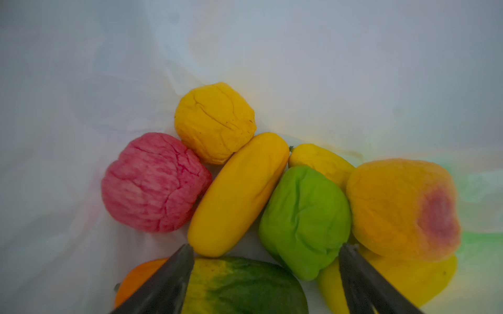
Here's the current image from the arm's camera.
Input: Someone sees this photo directly on a screen. Which half, left or right, should they look at to find the pink-red bumpy fruit seen at (155, 182)?
Output: left
Input: Moving from the dark green-and-yellow fruit seen at (245, 282) to the pink-red bumpy fruit seen at (155, 182), does the horizontal pixel coordinate increase?
Output: no
